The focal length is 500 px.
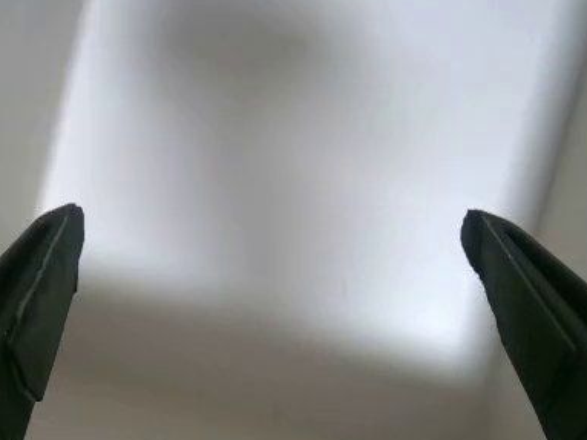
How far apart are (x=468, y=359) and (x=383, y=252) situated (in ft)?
0.309

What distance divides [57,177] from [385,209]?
22.2cm

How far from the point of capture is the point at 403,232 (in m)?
0.346

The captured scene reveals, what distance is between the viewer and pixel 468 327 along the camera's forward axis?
0.352 meters

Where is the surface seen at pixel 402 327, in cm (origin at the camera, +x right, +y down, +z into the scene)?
(7.3, 7.3, 34.9)

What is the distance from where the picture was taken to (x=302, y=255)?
1.127ft

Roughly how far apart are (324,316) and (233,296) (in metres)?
0.063

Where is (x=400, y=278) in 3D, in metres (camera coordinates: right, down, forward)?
(0.071, 0.040, 0.348)

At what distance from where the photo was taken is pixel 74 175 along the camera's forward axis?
0.328 metres

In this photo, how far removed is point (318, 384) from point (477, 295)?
0.408 ft

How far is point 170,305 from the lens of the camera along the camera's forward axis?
1.113 feet

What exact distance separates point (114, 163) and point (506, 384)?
29.7 centimetres

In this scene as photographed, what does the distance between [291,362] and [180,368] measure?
0.079 m

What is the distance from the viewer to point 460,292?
35.0cm

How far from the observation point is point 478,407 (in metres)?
0.358

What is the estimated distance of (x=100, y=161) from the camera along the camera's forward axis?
32.8cm

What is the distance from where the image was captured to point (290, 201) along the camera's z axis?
0.342 metres

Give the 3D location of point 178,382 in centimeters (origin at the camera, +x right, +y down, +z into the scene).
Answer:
(-8.3, 11.7, 34.9)
